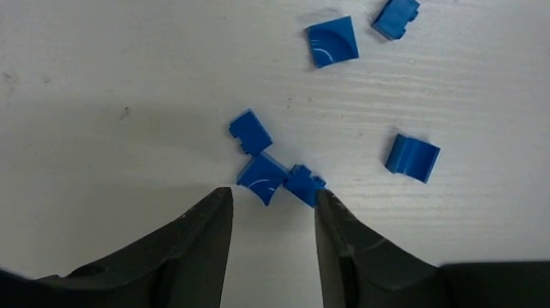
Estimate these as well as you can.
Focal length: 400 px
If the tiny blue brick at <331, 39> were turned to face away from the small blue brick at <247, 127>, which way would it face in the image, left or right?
right

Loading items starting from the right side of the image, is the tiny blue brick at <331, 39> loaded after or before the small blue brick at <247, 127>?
before

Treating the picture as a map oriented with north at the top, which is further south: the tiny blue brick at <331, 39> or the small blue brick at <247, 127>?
the small blue brick

